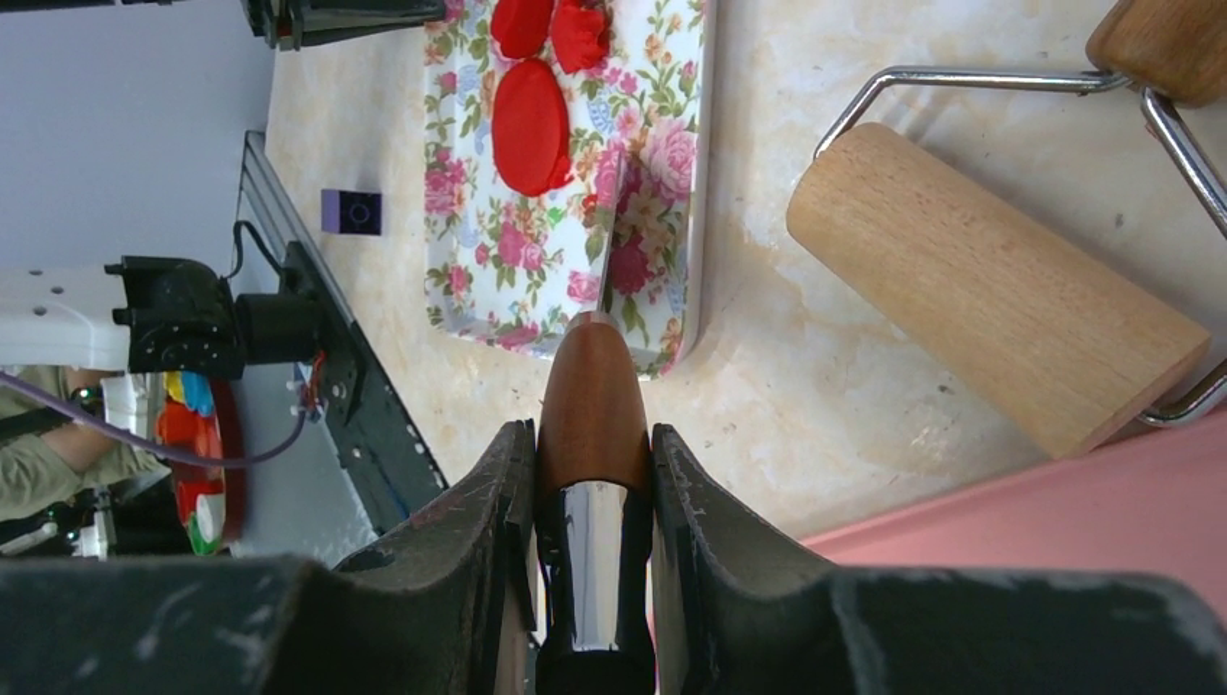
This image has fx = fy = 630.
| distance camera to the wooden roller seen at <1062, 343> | 13.3 cm |
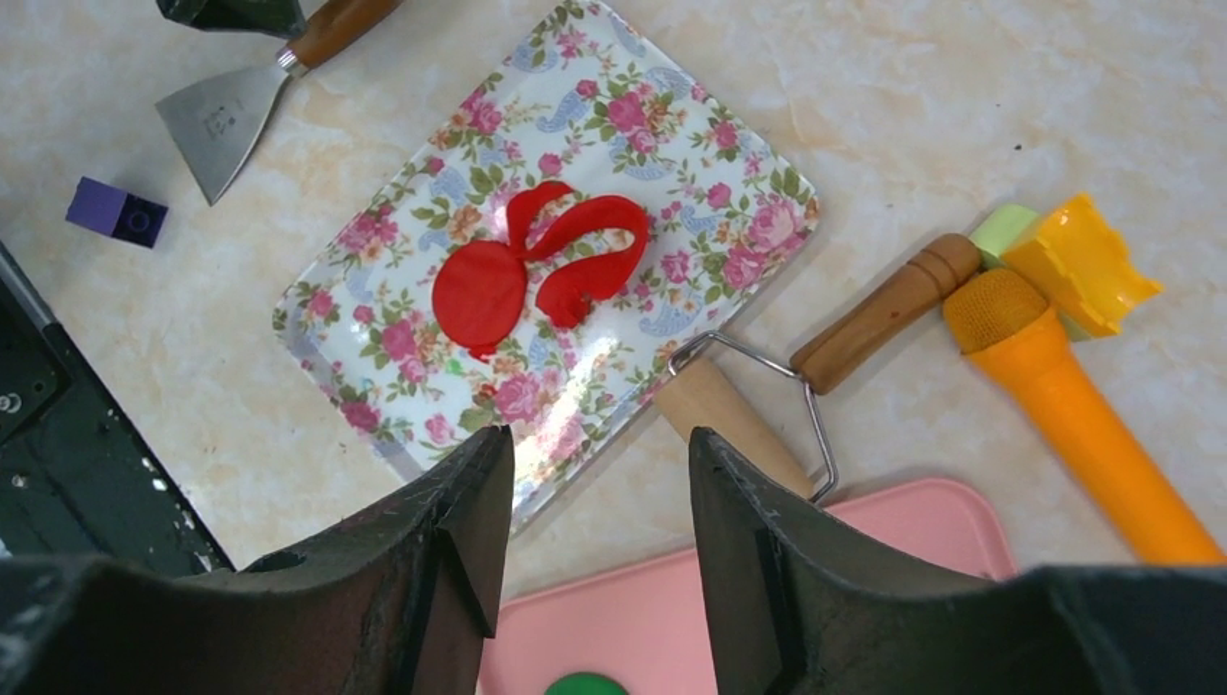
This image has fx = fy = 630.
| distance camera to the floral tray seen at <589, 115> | 39.4 cm |
